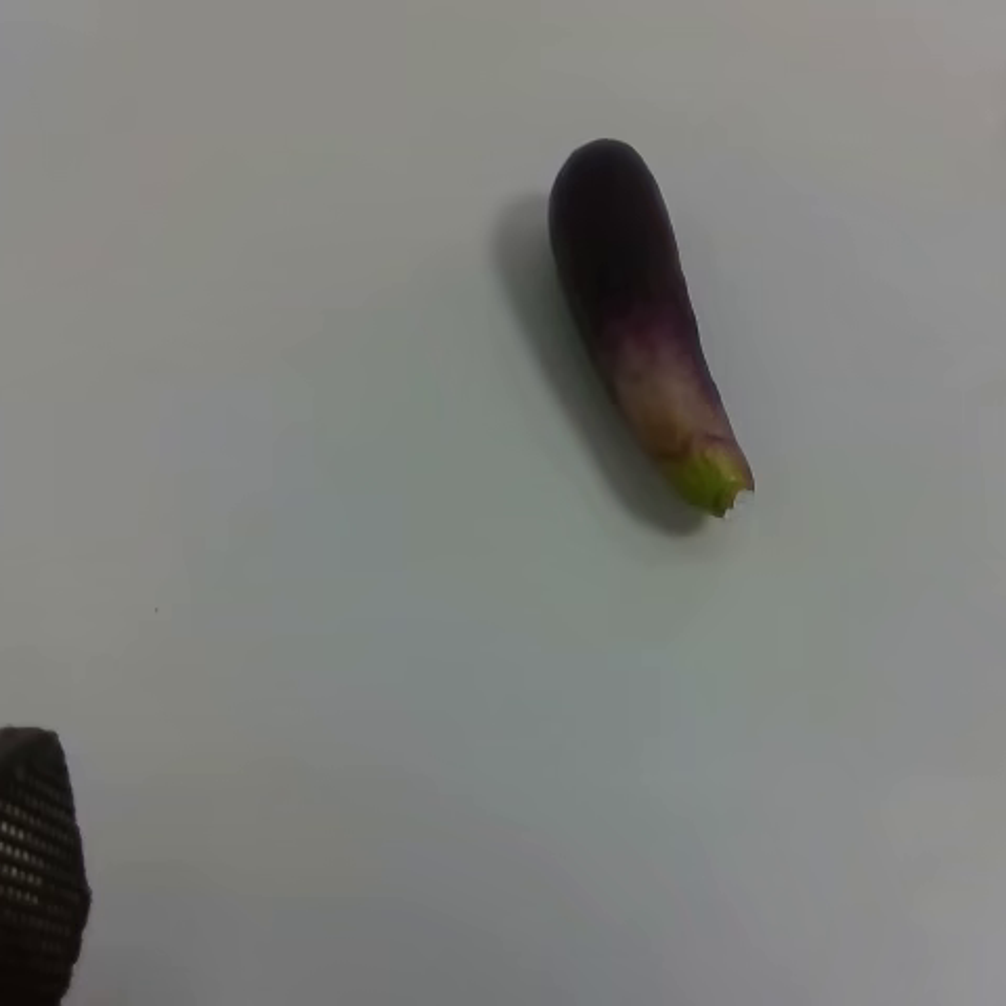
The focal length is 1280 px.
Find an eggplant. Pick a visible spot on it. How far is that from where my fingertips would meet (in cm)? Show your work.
Where the fingertips would meet: pixel (585, 804), depth ~ 12.0 cm
Eggplant: pixel (642, 313), depth ~ 41.6 cm
Ahead = object depth - fingertip depth = 41.6 - 12.0 = 29.6 cm
Right of the fingertips ~ 2.8 cm
Down from the fingertips ~ -9.1 cm
Distance = sqrt(ahead**2 + right**2 + down**2) = sqrt(29.6**2 + 2.8**2 + (-9.1)**2) = 31.1 cm
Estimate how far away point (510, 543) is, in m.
0.414
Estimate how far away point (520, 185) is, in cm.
50.8
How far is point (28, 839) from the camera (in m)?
0.110
